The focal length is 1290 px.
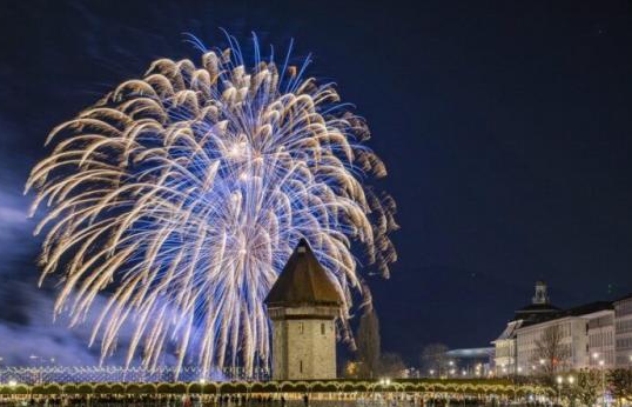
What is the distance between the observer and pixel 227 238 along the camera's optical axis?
68754 mm

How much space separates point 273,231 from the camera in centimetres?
6972

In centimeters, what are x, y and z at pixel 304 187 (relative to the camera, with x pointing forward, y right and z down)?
(6858, -59, -84)

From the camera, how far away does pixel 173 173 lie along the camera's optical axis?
64479 millimetres

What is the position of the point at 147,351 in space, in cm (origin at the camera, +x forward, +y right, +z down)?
(6379, -836, 731)

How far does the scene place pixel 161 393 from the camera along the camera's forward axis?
79.0 metres

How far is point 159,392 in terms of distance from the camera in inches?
3124

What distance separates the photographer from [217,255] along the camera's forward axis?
225 feet

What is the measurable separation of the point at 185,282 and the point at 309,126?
10.3 meters

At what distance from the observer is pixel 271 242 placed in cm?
6952

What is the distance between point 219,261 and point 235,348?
4.85m

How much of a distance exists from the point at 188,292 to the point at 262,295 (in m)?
5.31

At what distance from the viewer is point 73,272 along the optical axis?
60798mm

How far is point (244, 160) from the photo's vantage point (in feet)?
220

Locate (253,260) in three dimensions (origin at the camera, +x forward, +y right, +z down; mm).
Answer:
(70493, -3439, 3118)

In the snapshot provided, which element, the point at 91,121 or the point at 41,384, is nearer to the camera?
the point at 91,121

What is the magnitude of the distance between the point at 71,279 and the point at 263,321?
41.6 ft

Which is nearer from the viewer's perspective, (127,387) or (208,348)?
(208,348)

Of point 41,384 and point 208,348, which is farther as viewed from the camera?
point 41,384

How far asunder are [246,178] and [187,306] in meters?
7.50

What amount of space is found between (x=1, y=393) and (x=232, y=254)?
62.1 ft
